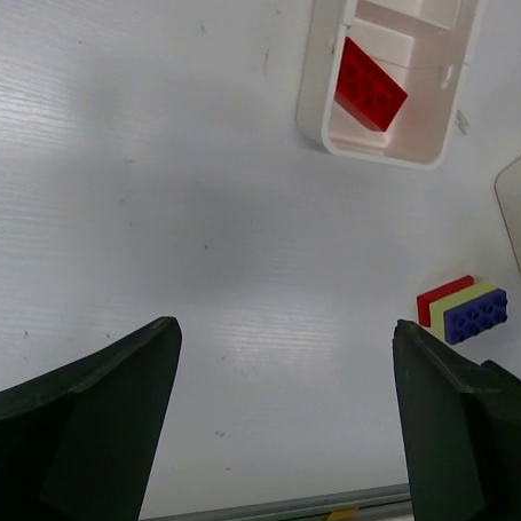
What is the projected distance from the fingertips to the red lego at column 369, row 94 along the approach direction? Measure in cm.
I'd say 21.5 centimeters.
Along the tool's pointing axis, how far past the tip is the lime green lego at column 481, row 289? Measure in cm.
Around 17.5 centimeters forward.
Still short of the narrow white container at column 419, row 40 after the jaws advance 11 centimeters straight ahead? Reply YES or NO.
YES
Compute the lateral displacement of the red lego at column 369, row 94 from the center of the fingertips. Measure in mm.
About 55 millimeters right, I think.
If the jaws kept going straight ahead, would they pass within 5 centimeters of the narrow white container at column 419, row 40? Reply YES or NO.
NO
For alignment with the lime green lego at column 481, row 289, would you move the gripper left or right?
Right, no doubt.
